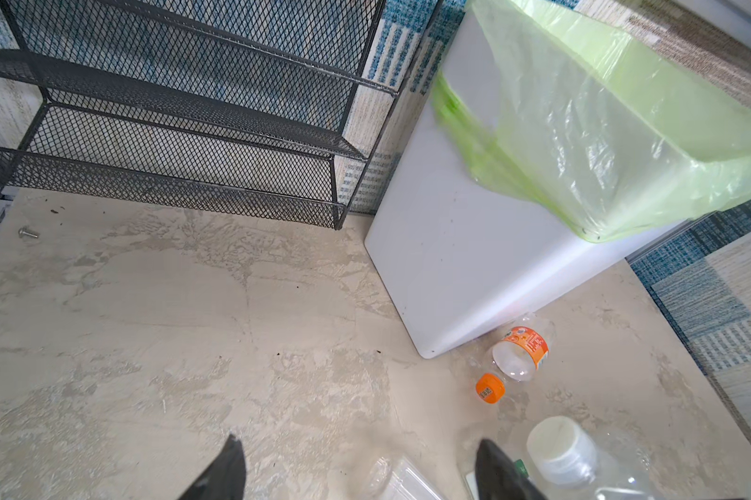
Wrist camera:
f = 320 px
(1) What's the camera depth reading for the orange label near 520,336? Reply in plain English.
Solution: Its depth is about 17.0 in.
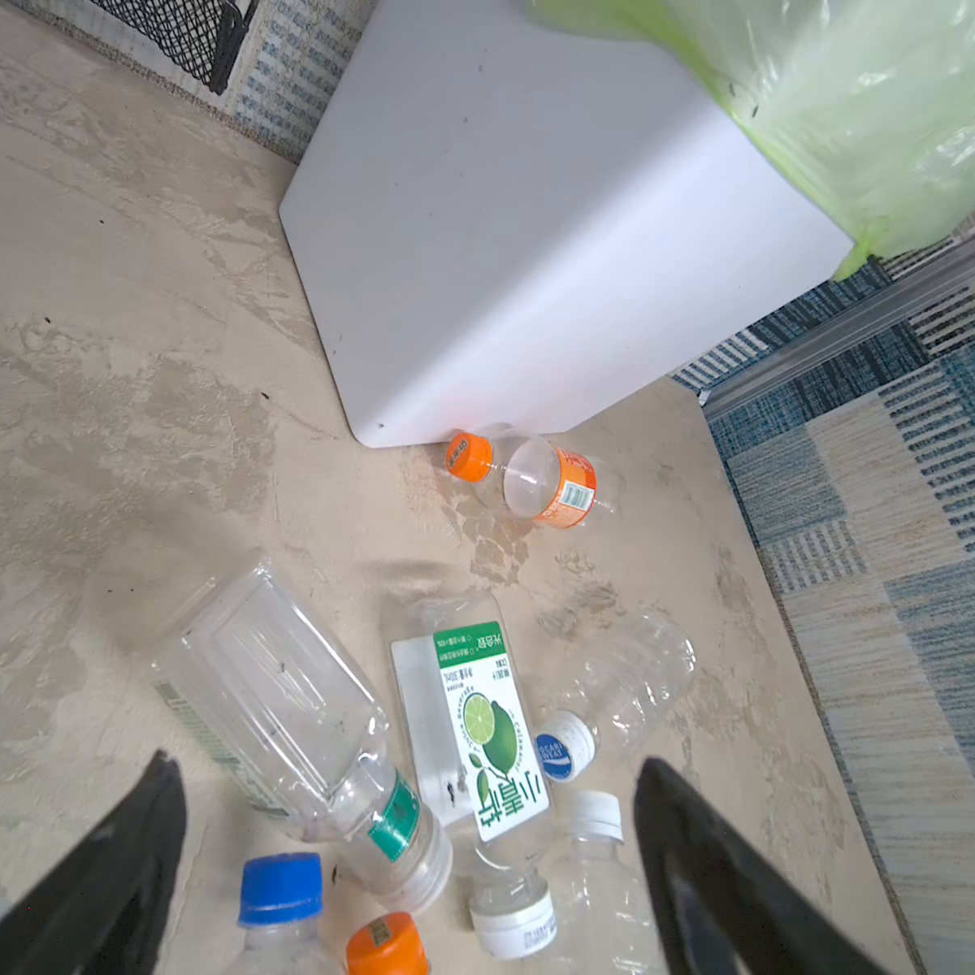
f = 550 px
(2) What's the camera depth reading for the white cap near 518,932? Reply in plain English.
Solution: Its depth is about 10.1 in.
